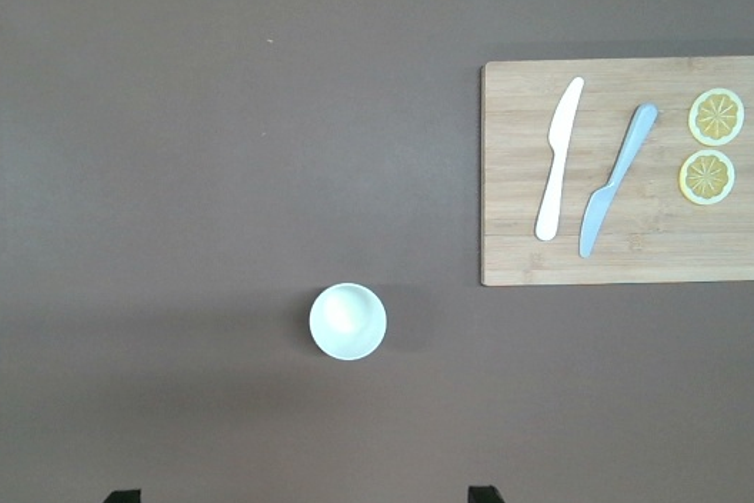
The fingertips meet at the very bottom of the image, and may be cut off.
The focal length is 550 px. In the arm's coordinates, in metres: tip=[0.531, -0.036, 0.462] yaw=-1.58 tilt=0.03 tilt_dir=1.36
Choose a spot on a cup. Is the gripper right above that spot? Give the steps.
Cup: at (347, 322)
Spot straight below the gripper: (340, 308)
Offset right in the picture ≈ 0.008 m
Offset up in the picture ≈ -0.015 m
Picture right, in the arm's axes = (cos(yaw), sin(yaw)) = (cos(-1.58), sin(-1.58)) = (-0.009, -1.000)
Picture up, in the arm's axes = (-sin(yaw), cos(yaw)) = (1.000, -0.009)
Move = offset right × picture right + offset up × picture up = 0.008 × (-0.009, -1.000) + (-0.015) × (1.000, -0.009) = (-0.015, -0.008) m
Target = tip + move = (0.531, -0.036) + (-0.015, -0.008) = (0.516, -0.044) m
Length of the move = √((-0.015)² + (-0.008)²) = 0.017 m
Lined up (within 0.02 m)? 0.017 < 0.02, so yes
